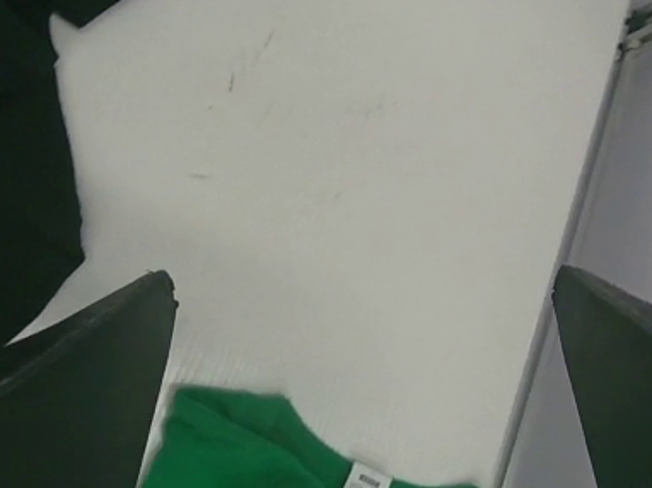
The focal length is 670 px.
[request] I wonder if pixel (287, 302) is further away from the camera than pixel (630, 318).
(a) Yes (b) No
[reply] (a) Yes
[request] Give the depth of pixel (258, 176) relative to the camera.
(a) 0.919 m (b) 0.450 m (c) 0.108 m (d) 0.220 m
[reply] (b) 0.450 m
[request] How far does pixel (500, 487) lie from the point of view of this shot?
(a) 0.513 m (b) 0.134 m (c) 0.262 m (d) 0.068 m
[reply] (a) 0.513 m
[request] Camera-to-pixel (485, 173) range?
(a) 0.517 m (b) 0.353 m (c) 0.165 m (d) 0.241 m
[reply] (a) 0.517 m
[request] What's the distance to pixel (268, 72) from the camera position?
(a) 0.459 m (b) 0.206 m (c) 0.308 m
[reply] (a) 0.459 m
[request] Guess how far pixel (273, 156) is from the lens.
(a) 0.455 m (b) 0.214 m (c) 0.312 m
[reply] (a) 0.455 m
[request] In the actual world, pixel (287, 302) is how far from pixel (500, 487)?
(a) 0.227 m (b) 0.107 m (c) 0.156 m
[reply] (a) 0.227 m
